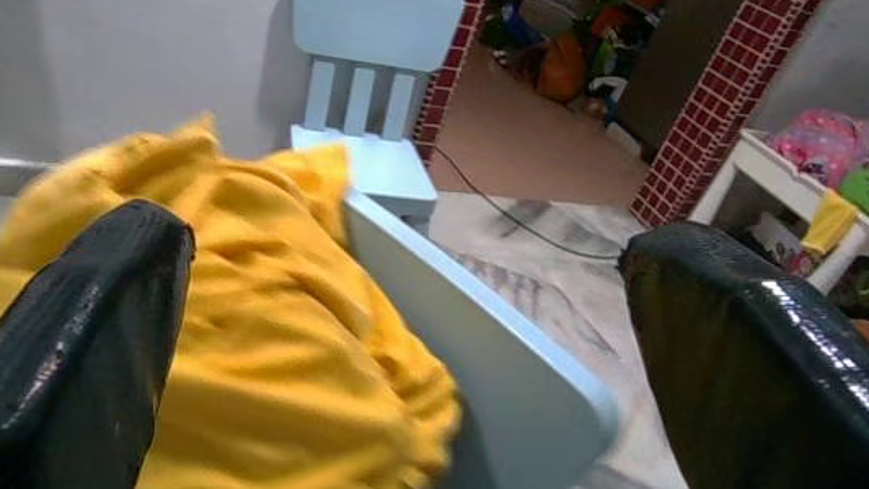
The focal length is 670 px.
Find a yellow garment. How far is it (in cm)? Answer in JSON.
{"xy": [833, 217], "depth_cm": 152.4}
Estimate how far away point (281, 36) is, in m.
1.391
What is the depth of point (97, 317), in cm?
6.9
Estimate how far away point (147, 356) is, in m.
0.084
